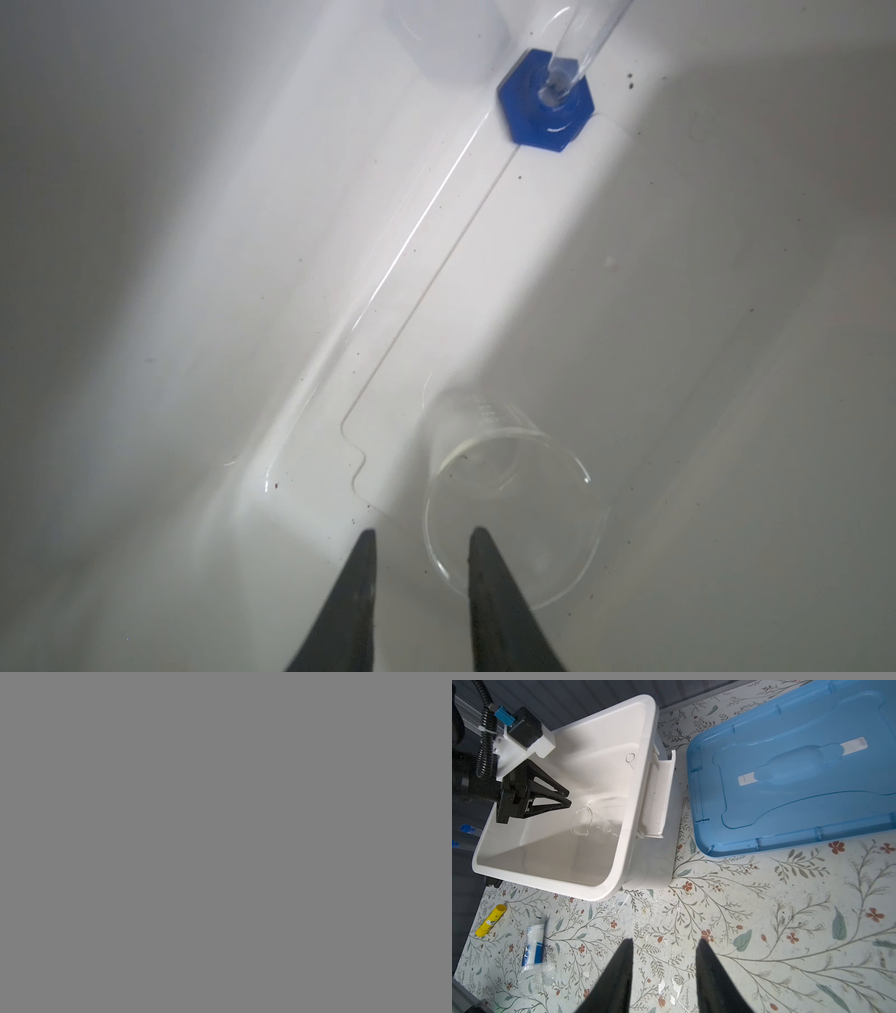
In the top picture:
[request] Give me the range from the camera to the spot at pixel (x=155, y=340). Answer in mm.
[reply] 180
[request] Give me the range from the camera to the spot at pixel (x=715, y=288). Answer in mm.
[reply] 193
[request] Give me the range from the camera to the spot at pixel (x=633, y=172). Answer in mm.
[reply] 186
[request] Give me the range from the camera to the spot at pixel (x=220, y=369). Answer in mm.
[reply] 182
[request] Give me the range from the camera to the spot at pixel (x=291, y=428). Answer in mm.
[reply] 185
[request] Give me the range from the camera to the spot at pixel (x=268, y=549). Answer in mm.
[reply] 191
